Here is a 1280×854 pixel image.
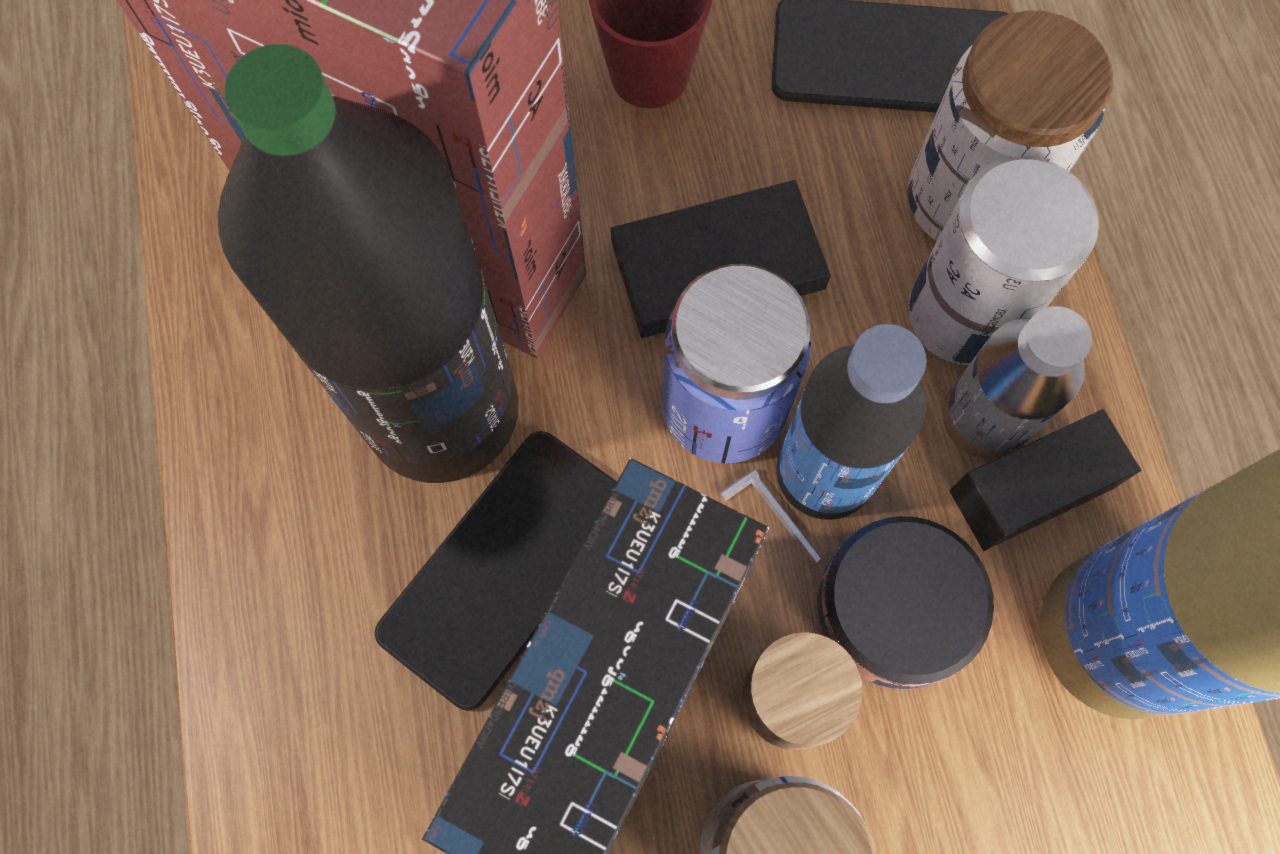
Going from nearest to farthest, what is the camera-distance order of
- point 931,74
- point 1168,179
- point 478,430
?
1. point 478,430
2. point 931,74
3. point 1168,179

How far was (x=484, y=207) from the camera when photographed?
50.4 cm

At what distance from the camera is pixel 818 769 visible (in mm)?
599

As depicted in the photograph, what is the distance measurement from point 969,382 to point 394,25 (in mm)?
338

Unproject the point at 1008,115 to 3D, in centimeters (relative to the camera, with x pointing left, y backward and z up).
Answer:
(-17.6, -56.3, 14.9)

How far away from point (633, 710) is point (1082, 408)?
14.17 inches

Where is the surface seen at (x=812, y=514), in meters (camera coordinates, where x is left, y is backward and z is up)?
(-0.093, -0.633, -0.047)

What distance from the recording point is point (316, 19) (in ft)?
1.388

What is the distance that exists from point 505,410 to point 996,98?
289 mm

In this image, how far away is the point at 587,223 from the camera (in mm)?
692

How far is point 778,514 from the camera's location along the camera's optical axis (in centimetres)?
63.5

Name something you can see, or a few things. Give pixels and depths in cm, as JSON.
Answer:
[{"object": "jar", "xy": [1011, 107], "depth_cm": 56.5}, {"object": "cylinder", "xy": [802, 692], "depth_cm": 55.8}]

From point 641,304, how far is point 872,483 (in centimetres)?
16.8

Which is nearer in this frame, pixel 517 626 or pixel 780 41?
pixel 517 626

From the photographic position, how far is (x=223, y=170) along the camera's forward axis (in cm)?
70.3

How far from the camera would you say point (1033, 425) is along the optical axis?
0.590m

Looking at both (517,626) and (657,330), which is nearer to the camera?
(517,626)

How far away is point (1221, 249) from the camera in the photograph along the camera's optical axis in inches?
67.84
